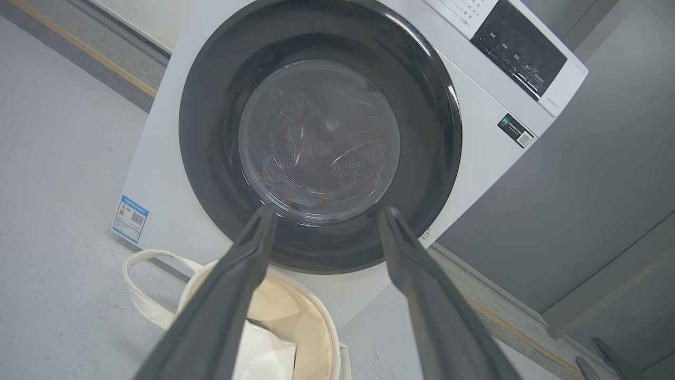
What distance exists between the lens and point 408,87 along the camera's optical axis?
402mm

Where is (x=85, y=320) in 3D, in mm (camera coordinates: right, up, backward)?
(-484, -262, -473)

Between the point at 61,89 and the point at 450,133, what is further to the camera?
the point at 61,89

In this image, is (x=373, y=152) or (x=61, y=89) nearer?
(x=373, y=152)

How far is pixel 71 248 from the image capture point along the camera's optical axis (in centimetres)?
55.9

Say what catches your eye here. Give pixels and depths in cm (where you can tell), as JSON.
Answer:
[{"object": "cream basket", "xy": [295, 316], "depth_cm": 58.9}, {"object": "grey wall panel", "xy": [580, 211]}, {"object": "white washing machine", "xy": [474, 153], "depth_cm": 44.6}]

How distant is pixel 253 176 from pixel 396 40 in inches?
14.03

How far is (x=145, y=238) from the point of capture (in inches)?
23.98

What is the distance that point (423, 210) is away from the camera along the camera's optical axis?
46.3 cm

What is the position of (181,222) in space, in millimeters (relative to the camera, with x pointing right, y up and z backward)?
(-346, -85, -574)

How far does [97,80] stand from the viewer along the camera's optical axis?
45.85 inches

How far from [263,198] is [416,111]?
0.329m

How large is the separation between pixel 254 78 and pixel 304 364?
56.6 cm

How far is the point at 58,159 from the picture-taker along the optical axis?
0.724m

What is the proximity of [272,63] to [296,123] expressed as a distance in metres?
0.111

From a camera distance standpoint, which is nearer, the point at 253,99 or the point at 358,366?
the point at 253,99

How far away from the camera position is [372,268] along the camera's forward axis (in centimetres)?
56.2

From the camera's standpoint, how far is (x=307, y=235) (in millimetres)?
518
